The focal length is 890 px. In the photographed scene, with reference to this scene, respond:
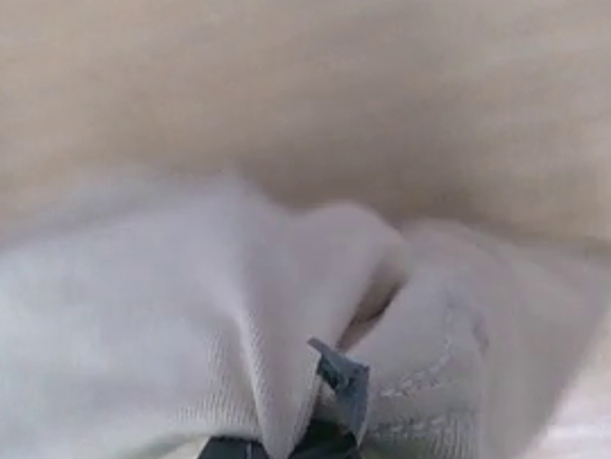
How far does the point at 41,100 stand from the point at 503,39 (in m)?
0.256

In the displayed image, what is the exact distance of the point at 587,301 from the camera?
37.7cm

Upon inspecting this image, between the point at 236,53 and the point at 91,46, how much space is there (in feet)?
0.294

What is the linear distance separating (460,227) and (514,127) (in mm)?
50

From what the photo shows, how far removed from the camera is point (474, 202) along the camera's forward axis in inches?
15.87

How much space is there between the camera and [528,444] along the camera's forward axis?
15.13 inches

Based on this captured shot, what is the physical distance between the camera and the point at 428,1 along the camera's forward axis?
0.417m

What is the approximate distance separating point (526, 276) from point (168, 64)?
217 mm

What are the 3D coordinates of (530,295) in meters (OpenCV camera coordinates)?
(0.096, 0.028, 0.377)

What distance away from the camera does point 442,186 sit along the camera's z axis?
16.11 inches

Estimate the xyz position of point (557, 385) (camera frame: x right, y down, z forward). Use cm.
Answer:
(10.9, 6.8, 37.9)

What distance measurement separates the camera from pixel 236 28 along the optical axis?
17.95 inches

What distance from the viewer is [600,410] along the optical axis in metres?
0.376

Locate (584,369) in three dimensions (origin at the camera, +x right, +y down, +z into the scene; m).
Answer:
(0.121, 0.061, 0.379)

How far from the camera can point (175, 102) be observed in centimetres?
46.8

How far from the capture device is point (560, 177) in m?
0.389
